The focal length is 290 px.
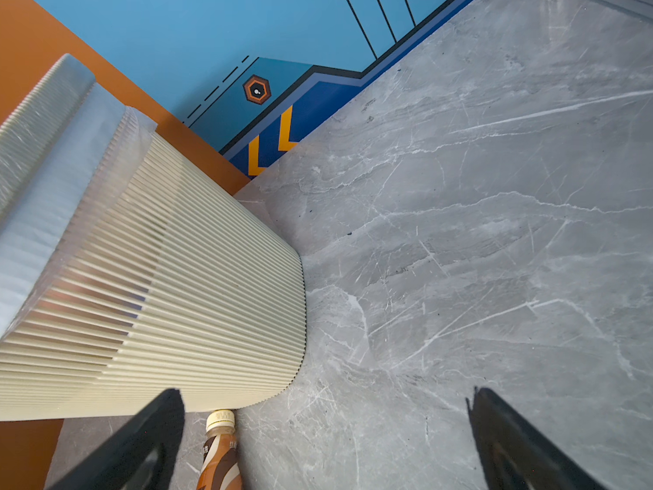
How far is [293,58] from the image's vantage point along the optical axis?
0.46 m

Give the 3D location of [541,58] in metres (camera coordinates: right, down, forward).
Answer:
(0.245, -0.200, 0.329)

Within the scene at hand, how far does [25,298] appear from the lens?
153 mm

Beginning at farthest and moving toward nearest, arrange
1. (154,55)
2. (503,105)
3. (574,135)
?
(154,55) > (503,105) > (574,135)

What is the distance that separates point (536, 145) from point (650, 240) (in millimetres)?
121

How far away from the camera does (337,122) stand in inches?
20.01

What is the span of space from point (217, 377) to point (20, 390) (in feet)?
0.42

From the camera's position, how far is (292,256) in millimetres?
397

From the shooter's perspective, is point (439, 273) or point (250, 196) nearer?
point (439, 273)

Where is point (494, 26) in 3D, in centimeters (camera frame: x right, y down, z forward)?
(22.7, -27.7, 38.9)

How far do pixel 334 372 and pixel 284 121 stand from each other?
0.41m

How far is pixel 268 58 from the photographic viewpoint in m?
0.46

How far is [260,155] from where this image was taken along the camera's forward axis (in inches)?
22.85

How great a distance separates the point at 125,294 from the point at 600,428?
32.4 centimetres

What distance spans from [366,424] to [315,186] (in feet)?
1.04

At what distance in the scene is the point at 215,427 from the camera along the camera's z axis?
346 millimetres

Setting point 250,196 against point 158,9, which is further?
point 250,196

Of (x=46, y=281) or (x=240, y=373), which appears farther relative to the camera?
(x=240, y=373)

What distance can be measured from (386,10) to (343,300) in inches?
16.37

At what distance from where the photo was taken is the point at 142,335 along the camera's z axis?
0.671 ft

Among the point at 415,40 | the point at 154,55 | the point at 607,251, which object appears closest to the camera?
the point at 607,251

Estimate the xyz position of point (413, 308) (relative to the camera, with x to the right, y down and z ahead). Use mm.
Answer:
(88, 60, 300)

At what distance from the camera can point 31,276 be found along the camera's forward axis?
0.15 metres
